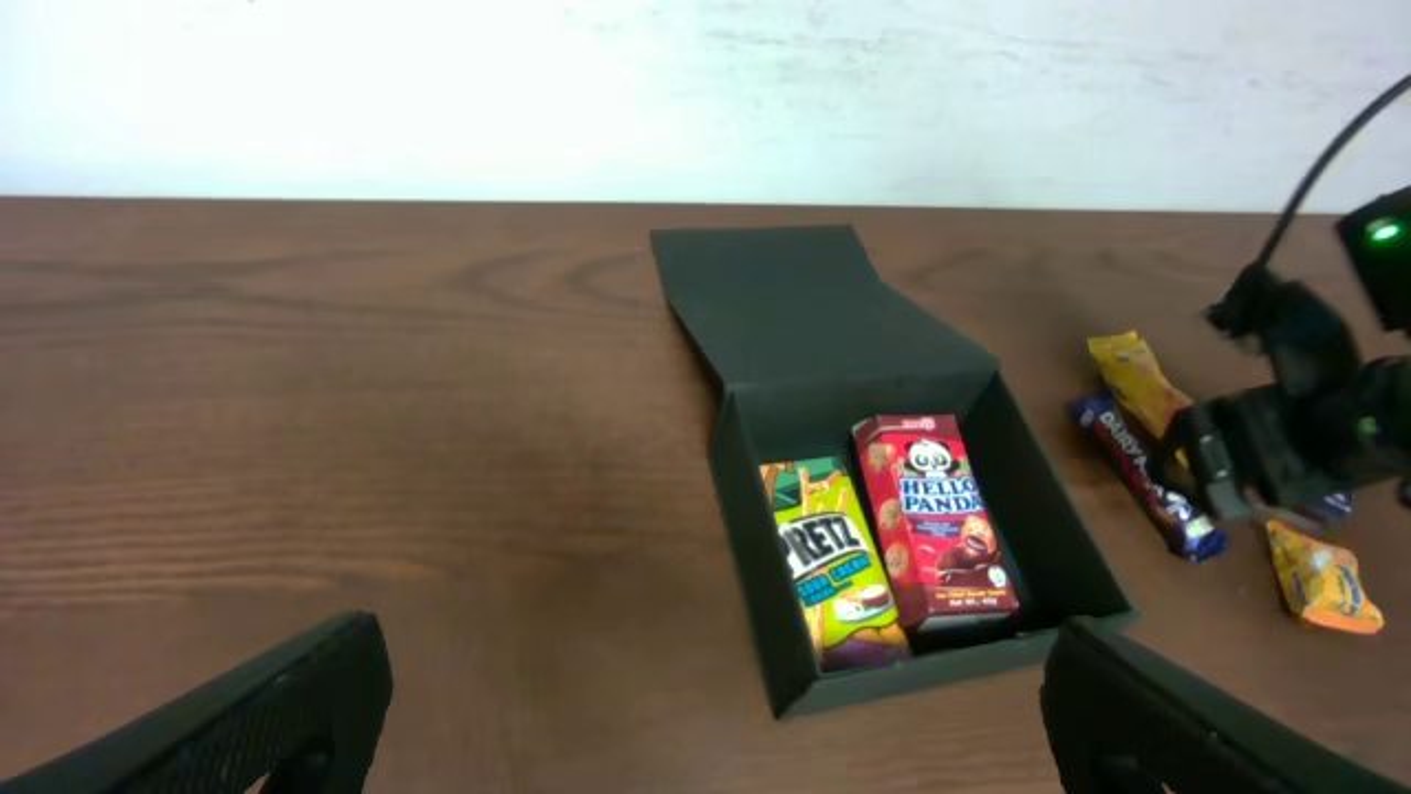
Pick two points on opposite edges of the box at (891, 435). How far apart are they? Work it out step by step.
True span ≈ 21.1 cm
Opposite edges: (714, 481), (1016, 403)
Apparent span = √((1016 − 714)² + (481 − 403)²) = 312 px
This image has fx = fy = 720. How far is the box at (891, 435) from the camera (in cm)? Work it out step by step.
Depth = focal length × true span / apparent span = 720 × 21.1 / 312 = 48.7 cm
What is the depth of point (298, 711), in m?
0.08
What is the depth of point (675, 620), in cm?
43.7
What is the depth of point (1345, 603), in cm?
48.8
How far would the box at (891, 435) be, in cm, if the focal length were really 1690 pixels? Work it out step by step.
Depth = focal length × true span / apparent span = 1690 × 21.1 / 312 = 114.3 cm
